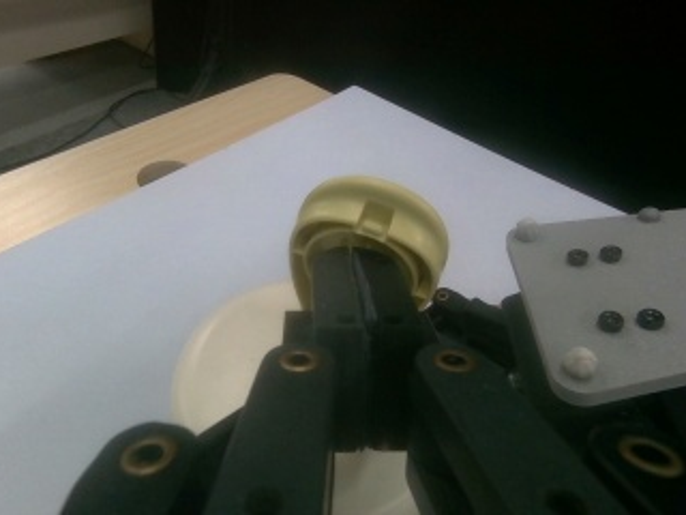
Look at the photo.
Input: Checking: how far is the surface at [269, 267] from my camera right now?
(A) 307 millimetres
(B) 668 millimetres
Output: A
Input: Camera-to-surface at [91, 59] range?
(A) 2735 millimetres
(B) 1698 millimetres
(C) 4405 millimetres
Output: B
Input: Quick one: the surface at [389, 350] nearer the lens than the surface at [131, 80]?
(A) No
(B) Yes
Output: B
